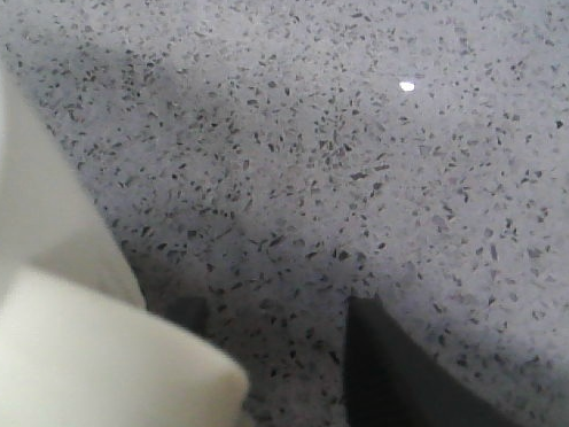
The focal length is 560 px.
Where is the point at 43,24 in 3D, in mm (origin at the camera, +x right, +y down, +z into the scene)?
(-82, -64, 190)

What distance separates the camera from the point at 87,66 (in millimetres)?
182

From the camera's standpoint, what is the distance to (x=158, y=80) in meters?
0.18

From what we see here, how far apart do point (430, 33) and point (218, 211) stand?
95mm

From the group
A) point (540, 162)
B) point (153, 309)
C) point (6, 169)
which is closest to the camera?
point (6, 169)

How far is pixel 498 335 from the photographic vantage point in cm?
14.5

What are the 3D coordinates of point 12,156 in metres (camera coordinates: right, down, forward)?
(-0.031, -0.006, 0.063)

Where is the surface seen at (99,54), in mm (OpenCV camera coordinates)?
(-61, -52, 185)

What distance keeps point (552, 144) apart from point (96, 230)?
0.14 metres

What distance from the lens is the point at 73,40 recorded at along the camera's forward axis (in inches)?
7.37

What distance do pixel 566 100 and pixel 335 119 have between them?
0.235ft

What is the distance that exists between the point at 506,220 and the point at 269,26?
0.10 meters

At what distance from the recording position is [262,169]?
0.540ft

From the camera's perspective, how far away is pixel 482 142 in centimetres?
17.0

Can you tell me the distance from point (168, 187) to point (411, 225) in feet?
0.23

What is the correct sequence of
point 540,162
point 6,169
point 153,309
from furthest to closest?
point 540,162 → point 153,309 → point 6,169

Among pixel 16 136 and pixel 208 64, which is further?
pixel 208 64

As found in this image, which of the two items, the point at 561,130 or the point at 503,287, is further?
the point at 561,130

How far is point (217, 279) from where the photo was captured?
0.15m

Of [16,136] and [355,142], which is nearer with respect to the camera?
[16,136]

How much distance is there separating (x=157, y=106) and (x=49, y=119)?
1.29 inches

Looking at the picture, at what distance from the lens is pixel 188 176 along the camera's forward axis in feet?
0.54

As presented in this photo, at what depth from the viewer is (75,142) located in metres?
0.17
